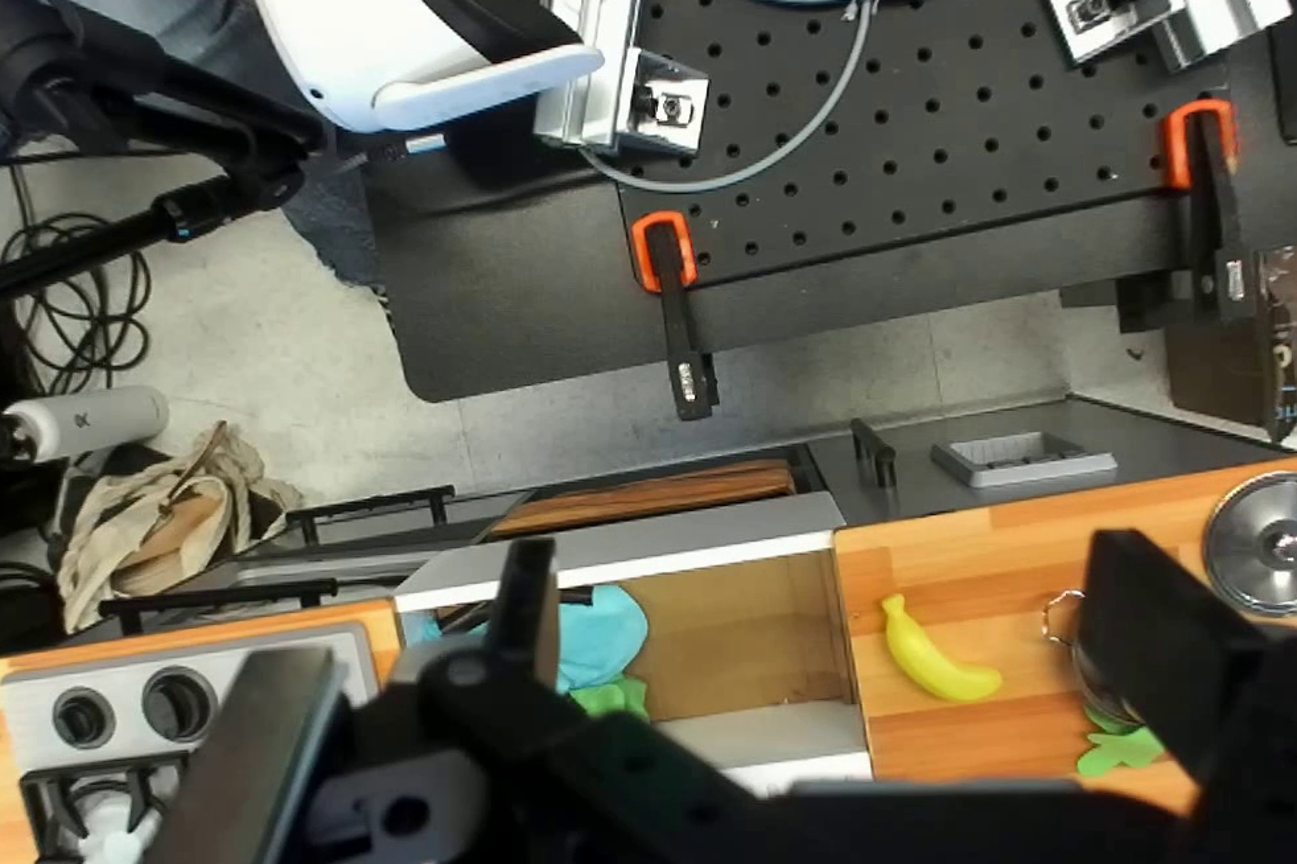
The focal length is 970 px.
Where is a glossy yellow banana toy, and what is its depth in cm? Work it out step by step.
Location: (956, 681)
Endpoints: (886, 621), (983, 698)
Size in the image = √((983 - 886)² + (698 - 621)²) = 124 px
Physical size ≈ 8.2 cm
Depth = focal length · physical size / size in the image = 970 · 8.2 / 124 = 64.1 cm
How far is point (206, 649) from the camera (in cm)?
75.5
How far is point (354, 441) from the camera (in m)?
1.37
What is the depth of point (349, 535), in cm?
118.2
